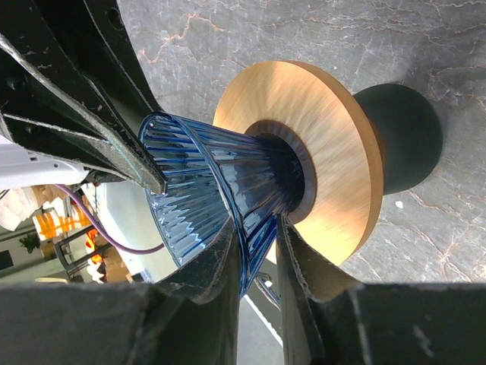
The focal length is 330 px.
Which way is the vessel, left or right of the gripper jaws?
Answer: Right.
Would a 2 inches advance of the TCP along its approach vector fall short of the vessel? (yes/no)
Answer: Yes.
